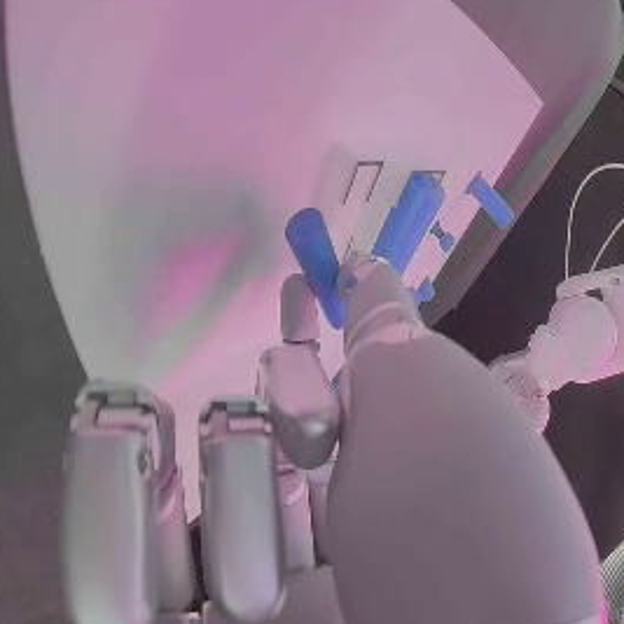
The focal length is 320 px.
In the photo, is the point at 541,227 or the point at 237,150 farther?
the point at 541,227

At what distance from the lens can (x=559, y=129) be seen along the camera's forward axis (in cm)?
36.7

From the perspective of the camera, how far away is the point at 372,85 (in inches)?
4.58

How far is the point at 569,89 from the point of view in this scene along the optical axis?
10.77 inches

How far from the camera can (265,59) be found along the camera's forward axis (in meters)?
0.085

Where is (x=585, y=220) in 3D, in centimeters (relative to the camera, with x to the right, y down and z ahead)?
(58.8, -19.0, 52.2)

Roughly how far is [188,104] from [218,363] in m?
0.116

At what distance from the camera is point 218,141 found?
9.3 centimetres

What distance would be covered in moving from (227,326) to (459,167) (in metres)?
0.186

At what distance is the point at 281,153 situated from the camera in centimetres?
11.2

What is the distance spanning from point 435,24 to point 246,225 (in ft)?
0.348

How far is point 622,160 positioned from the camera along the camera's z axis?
430 mm

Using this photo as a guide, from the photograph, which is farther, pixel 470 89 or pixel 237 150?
pixel 470 89

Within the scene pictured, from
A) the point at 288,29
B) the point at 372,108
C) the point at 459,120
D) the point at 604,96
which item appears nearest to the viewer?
the point at 288,29

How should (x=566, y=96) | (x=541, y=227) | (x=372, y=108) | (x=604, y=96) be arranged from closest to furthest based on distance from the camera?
1. (x=372, y=108)
2. (x=566, y=96)
3. (x=604, y=96)
4. (x=541, y=227)

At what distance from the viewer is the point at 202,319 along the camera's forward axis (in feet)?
0.458

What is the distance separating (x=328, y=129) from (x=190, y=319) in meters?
0.084

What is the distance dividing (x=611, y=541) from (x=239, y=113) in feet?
4.763

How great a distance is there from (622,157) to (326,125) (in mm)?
732

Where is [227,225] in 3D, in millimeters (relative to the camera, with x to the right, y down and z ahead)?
(-32, -26, 117)

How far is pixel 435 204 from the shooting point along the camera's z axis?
15.3 cm

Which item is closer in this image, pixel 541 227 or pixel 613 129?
pixel 613 129

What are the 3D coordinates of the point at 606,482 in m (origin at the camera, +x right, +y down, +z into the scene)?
(0.994, 0.435, 0.690)
